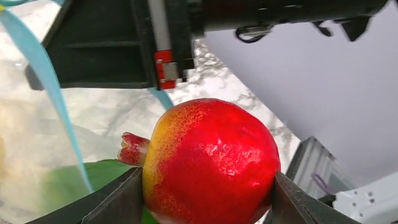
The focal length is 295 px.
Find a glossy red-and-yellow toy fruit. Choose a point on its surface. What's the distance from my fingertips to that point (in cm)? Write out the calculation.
Where the fingertips would meet: pixel (205, 180), depth ≈ 14.9 cm
Glossy red-and-yellow toy fruit: pixel (209, 166), depth ≈ 12.1 cm
Forward = object depth - fingertip depth = 12.1 - 14.9 = -2.8 cm
Right of the fingertips ≈ 0.3 cm
Down from the fingertips ≈ -0.9 cm
Distance = sqrt(forward^2 + right^2 + down^2) = sqrt((-2.8)^2 + 0.3^2 + (-0.9)^2) = 3.0 cm
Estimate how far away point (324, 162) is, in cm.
76.4
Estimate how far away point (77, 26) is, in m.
0.16
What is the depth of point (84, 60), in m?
0.17
